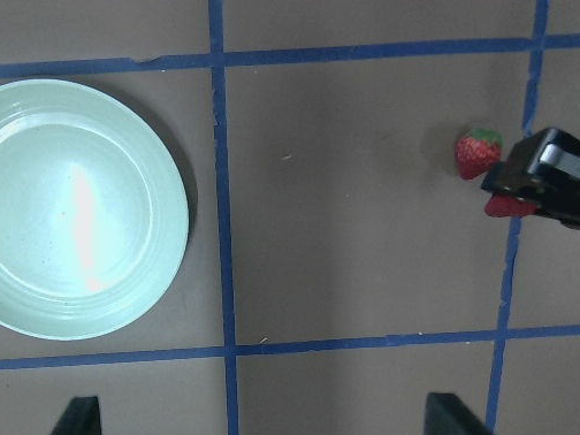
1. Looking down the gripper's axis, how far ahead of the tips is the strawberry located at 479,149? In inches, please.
approximately 10.2 in
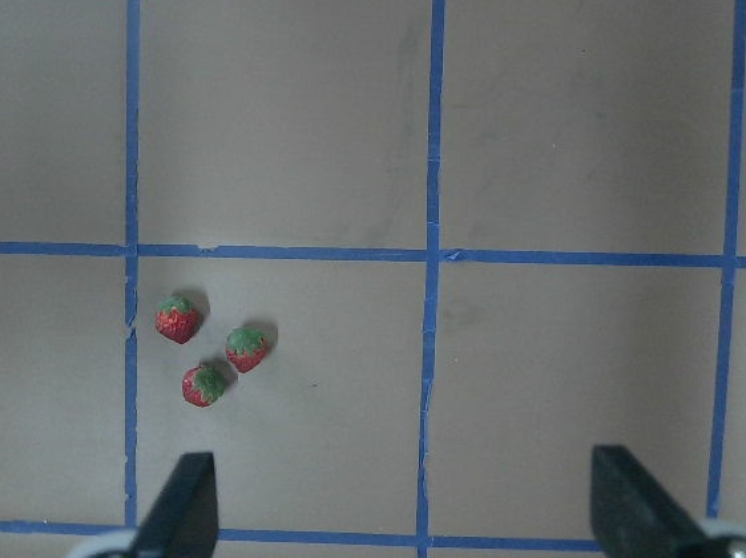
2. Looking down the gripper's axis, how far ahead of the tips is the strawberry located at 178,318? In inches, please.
approximately 12.4 in
